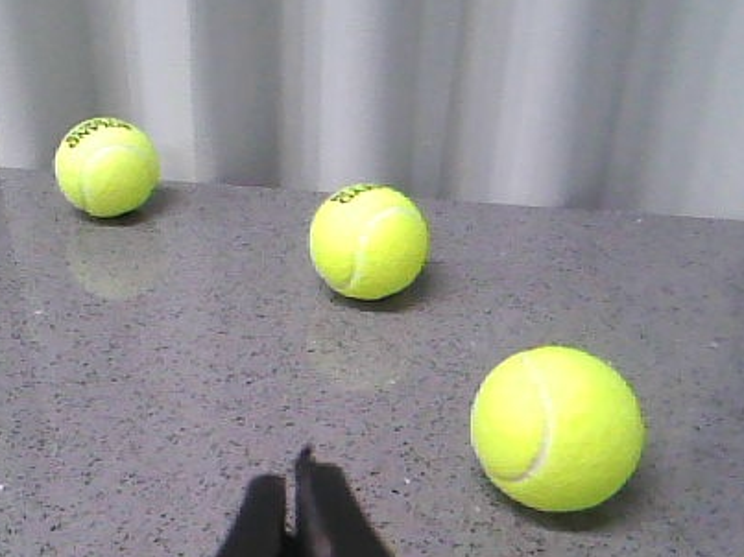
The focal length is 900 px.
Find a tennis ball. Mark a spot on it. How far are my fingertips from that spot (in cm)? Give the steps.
Where the fingertips would meet: at (298, 535), depth: about 11.7 cm
Tennis ball: at (558, 430), depth: about 34.2 cm
Forward = object depth - fingertip depth = 34.2 - 11.7 = 22.5 cm
Right of the fingertips: about 9.9 cm
Down from the fingertips: about 2.1 cm
Total distance = sqrt(forward^2 + right^2 + down^2) = sqrt(22.5^2 + 9.9^2 + 2.1^2) = 24.7 cm
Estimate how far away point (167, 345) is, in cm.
48.5
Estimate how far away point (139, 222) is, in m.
0.63
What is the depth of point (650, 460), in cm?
40.2
